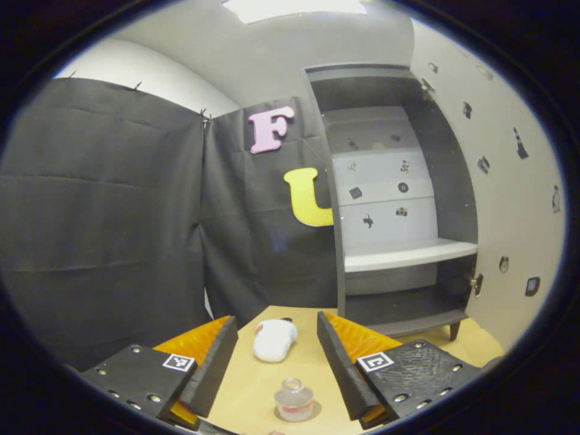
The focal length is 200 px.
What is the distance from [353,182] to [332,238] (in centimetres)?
31.0

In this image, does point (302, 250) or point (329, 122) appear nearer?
point (329, 122)

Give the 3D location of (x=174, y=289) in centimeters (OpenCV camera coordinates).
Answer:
(-57.7, 41.6, 78.3)

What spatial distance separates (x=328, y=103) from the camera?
62.4 cm

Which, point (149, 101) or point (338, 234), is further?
point (149, 101)

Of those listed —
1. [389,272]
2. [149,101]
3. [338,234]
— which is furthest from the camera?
[149,101]

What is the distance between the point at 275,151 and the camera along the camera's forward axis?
3.353ft

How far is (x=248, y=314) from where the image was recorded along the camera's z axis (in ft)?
3.188

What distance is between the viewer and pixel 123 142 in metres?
0.602

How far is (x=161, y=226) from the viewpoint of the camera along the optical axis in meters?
0.805

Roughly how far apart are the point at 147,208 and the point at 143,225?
0.097 meters

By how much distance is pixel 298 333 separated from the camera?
0.603 meters

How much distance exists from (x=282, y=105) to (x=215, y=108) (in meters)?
1.515

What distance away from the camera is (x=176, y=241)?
2.868ft

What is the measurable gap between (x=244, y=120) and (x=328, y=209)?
2.905ft

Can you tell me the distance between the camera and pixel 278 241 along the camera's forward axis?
926 millimetres

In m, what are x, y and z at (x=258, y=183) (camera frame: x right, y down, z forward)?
(-0.167, -0.207, 1.002)

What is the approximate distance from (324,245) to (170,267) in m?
0.766

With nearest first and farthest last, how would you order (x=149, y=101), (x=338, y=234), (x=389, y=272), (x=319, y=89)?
1. (x=338, y=234)
2. (x=319, y=89)
3. (x=389, y=272)
4. (x=149, y=101)

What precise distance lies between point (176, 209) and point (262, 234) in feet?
1.643

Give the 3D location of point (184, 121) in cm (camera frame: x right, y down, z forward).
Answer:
(-70.5, -75.1, 102.3)

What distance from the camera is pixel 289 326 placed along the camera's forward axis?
529 mm

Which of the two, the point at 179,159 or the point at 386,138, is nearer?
the point at 386,138
